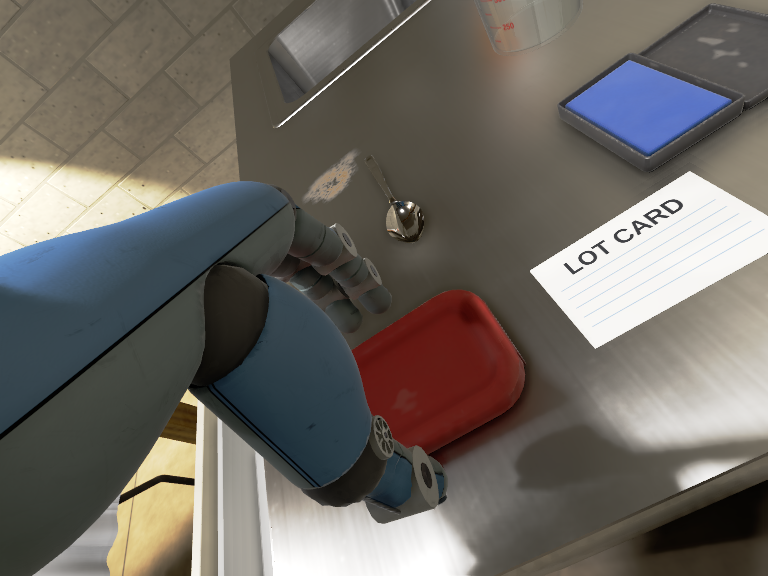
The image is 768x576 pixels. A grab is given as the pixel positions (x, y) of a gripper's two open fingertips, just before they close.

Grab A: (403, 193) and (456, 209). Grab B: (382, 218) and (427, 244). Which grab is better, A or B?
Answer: B

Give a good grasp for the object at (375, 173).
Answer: [[381, 205], [402, 191]]

